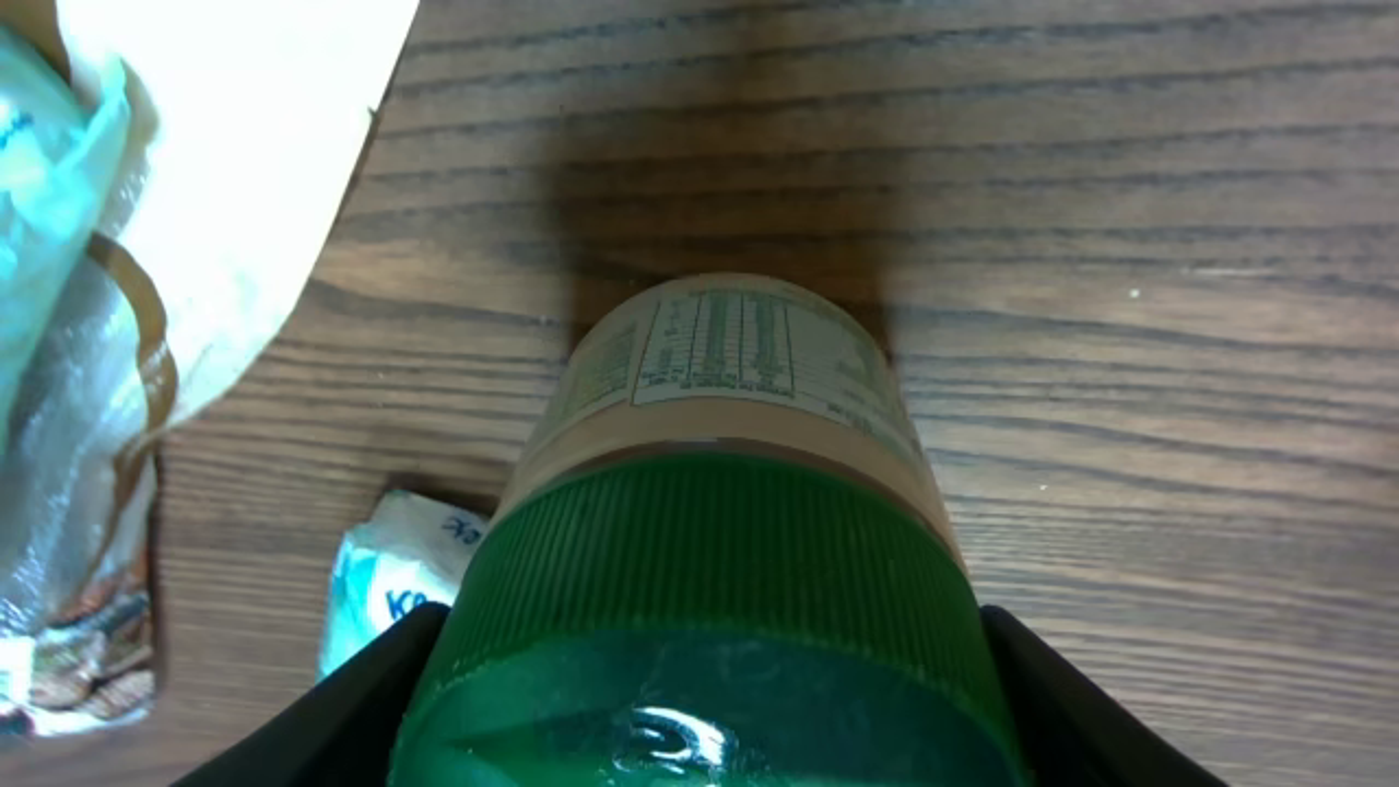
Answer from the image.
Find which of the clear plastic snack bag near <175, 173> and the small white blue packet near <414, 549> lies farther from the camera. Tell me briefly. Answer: The small white blue packet, it's more distant.
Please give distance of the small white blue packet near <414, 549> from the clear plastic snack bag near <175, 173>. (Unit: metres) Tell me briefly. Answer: I get 0.080 m.
